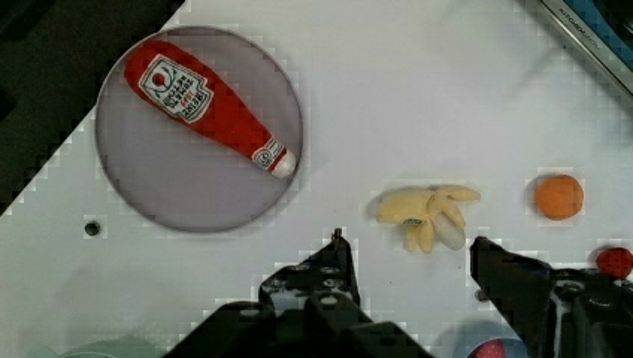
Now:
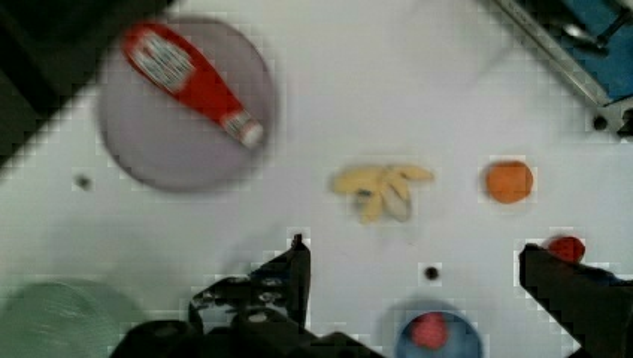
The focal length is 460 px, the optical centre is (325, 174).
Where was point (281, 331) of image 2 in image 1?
on the gripper
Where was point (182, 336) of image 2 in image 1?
on the gripper
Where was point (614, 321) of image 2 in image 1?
on the gripper
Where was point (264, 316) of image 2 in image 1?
on the gripper
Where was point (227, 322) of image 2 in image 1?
on the gripper
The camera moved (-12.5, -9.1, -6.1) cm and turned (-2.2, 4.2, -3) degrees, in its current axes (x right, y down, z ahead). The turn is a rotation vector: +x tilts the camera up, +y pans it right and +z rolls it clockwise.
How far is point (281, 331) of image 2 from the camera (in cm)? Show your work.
Same point in image 1: it moves with the camera, so can't triangulate
Depth by eye: about 9.7 cm
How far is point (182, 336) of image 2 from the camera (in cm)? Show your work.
Same point in image 1: it moves with the camera, so can't triangulate
Depth by eye: about 9.5 cm
